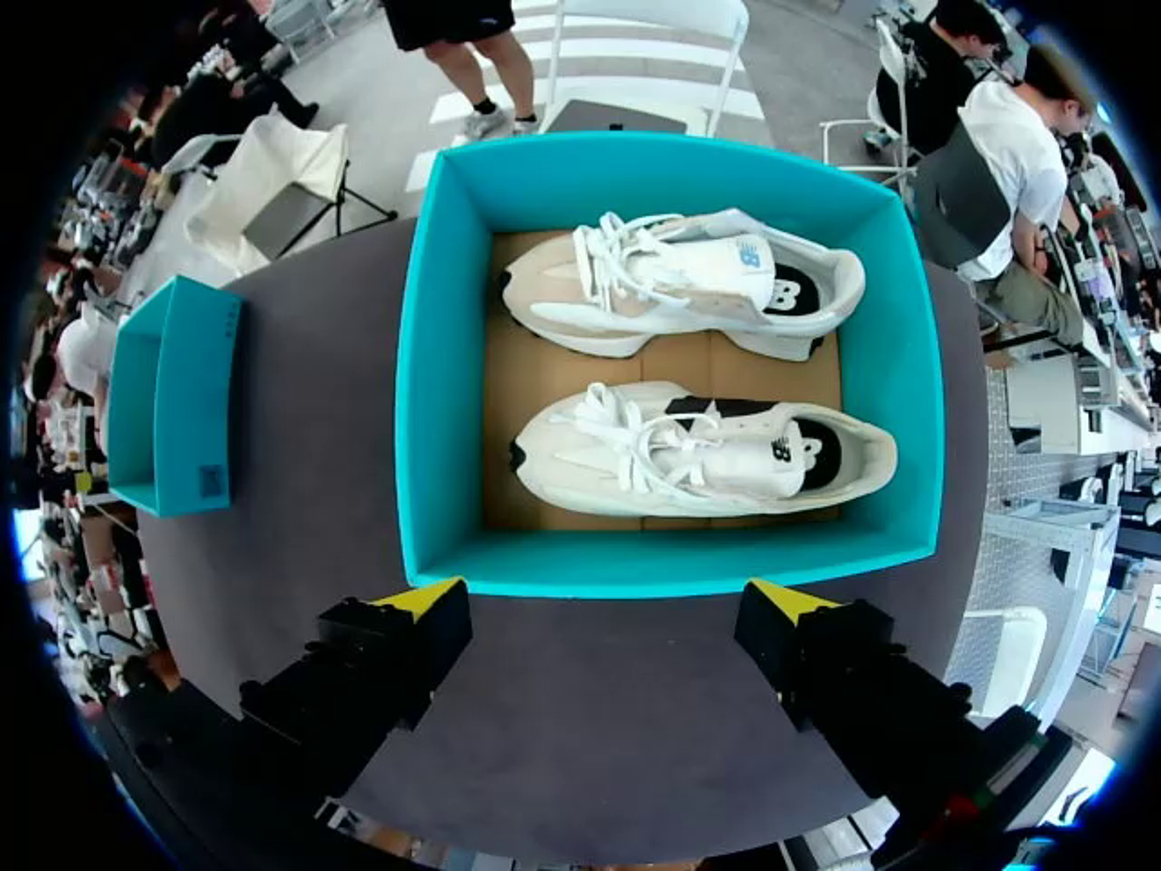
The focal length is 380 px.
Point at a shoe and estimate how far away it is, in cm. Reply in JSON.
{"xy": [646, 449], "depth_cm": 24.8}
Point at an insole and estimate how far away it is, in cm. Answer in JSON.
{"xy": [795, 303], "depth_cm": 28.7}
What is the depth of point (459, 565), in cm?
22.7
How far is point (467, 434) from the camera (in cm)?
29.0
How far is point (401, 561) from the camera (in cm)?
33.9
